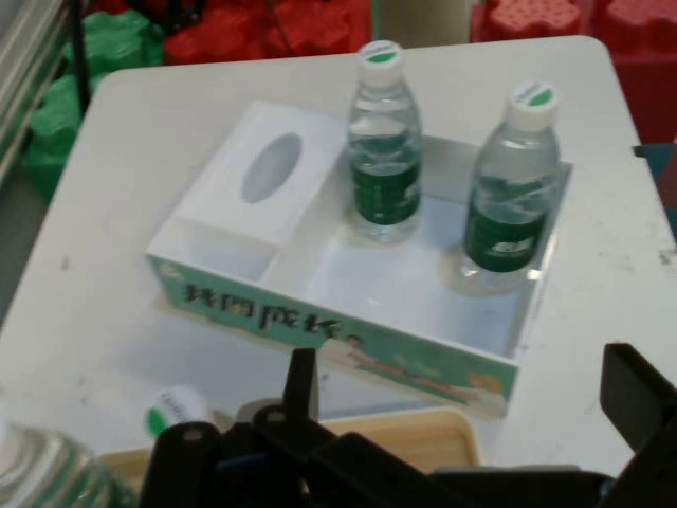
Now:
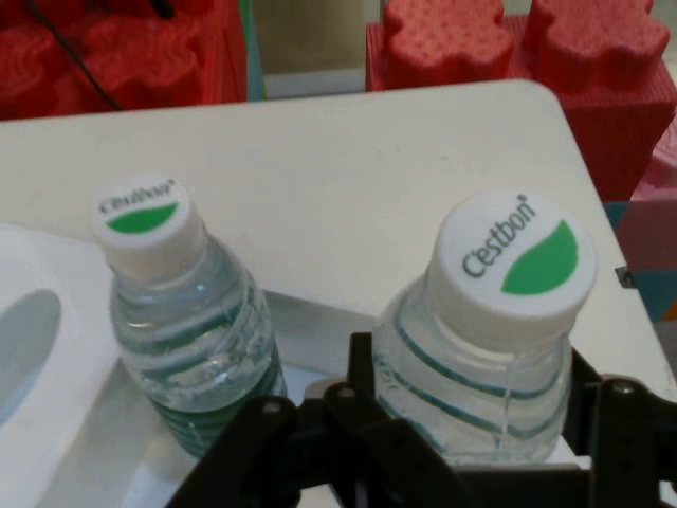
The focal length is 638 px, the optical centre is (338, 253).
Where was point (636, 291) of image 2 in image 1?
[644, 159]
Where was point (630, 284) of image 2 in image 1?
[641, 154]
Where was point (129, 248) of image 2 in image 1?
[374, 69]
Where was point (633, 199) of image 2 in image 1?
[675, 142]
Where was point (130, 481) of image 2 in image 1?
[330, 243]
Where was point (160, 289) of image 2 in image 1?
[380, 95]
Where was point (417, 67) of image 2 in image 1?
[508, 30]
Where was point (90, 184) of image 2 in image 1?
[292, 98]
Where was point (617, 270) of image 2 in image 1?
[633, 147]
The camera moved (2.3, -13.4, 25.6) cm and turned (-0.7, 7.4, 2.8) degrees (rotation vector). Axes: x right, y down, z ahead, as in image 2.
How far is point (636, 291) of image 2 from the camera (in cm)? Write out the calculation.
Same point in image 1: (644, 159)
Lens distortion: small
Corrected for the turn = (644, 159) rotated by (0.7, -7.4, -2.8) degrees = (544, 144)
Parallax in y = 144 − 291 = -147 px
Pixels from centre = 144 − 253 = -109 px
Depth = (focal length × move down − pixels from centre × move ahead) ÷ parallax = (638 × (-13.4) − (-109) × 25.6) ÷ (-147) = (-8549.2 − (-2790.4)) ÷ (-147) = -5758.8 ÷ (-147) = 39.2 cm
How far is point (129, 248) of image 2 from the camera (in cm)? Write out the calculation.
Same point in image 1: (374, 69)
Lens distortion: small
Corrected for the turn = (374, 69) rotated by (0.7, -7.4, -2.8) degrees = (282, 61)
Parallax in y = 61 − 248 = -187 px
Pixels from centre = 61 − 253 = -192 px
Depth = (focal length × move down − pixels from centre × move ahead) ÷ parallax = (638 × (-13.4) − (-192) × 25.6) ÷ (-187) = (-8549.2 − (-4915.2)) ÷ (-187) = -3634 ÷ (-187) = 19.4 cm
